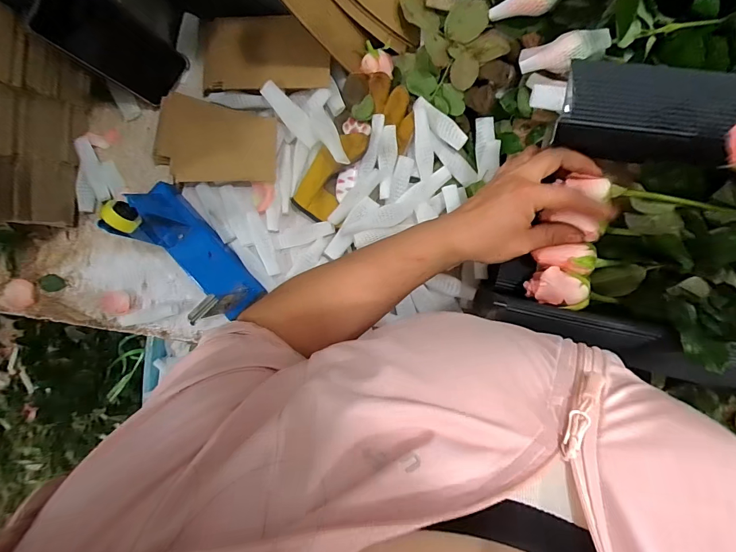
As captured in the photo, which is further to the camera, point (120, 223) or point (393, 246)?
point (120, 223)

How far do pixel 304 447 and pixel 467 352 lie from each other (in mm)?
104

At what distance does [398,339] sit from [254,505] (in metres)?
0.12

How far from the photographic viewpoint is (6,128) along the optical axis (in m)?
0.45

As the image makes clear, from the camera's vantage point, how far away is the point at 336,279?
0.33 m

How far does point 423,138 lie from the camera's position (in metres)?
0.47

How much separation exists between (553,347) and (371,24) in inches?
16.77

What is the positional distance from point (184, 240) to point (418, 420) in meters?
0.44

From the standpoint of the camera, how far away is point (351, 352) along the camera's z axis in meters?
0.23

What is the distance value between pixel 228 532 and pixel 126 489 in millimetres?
47

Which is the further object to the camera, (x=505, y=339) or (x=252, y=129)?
(x=252, y=129)

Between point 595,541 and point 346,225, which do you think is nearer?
point 595,541

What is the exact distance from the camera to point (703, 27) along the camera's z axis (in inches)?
14.22

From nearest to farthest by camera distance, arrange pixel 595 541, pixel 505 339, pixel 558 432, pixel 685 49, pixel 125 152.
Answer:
1. pixel 595 541
2. pixel 558 432
3. pixel 505 339
4. pixel 685 49
5. pixel 125 152

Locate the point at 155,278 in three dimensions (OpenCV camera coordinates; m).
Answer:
(-0.317, 0.004, 0.562)

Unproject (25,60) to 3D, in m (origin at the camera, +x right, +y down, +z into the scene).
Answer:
(-0.403, -0.254, 0.443)

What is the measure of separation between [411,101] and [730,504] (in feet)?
1.50

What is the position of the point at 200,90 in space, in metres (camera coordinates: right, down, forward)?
(-0.233, -0.257, 0.522)

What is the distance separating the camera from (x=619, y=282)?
0.33 m

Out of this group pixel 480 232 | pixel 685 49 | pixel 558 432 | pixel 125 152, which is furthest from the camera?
pixel 125 152

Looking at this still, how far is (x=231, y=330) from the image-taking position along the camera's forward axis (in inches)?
11.74

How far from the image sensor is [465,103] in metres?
0.45

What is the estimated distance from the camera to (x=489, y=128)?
46.4cm
